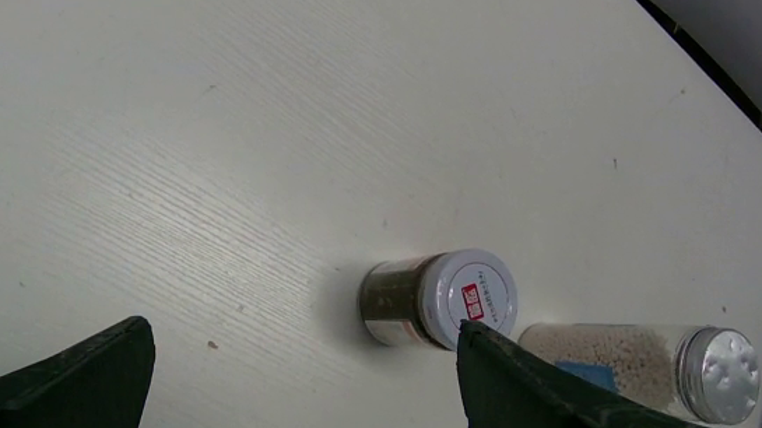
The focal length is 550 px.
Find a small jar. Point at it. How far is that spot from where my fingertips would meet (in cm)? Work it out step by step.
Where the fingertips would meet: at (302, 331), depth ≈ 14.9 cm
Small jar: at (418, 300), depth ≈ 32.0 cm
Forward = object depth - fingertip depth = 32.0 - 14.9 = 17.1 cm
Right of the fingertips ≈ 6.1 cm
Down from the fingertips ≈ 0.1 cm
Distance = sqrt(forward^2 + right^2 + down^2) = sqrt(17.1^2 + 6.1^2 + 0.1^2) = 18.2 cm
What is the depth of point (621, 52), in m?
0.528
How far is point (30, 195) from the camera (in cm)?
31.5
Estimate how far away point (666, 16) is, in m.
0.588
